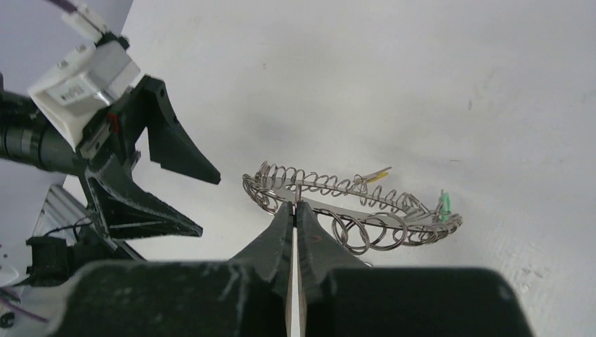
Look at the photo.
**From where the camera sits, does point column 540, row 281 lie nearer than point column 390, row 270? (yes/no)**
no

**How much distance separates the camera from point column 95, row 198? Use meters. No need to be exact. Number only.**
0.22

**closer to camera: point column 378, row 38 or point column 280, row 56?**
point column 378, row 38

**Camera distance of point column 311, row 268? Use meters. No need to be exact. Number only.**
0.07

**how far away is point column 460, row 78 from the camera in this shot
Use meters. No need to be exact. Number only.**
0.36

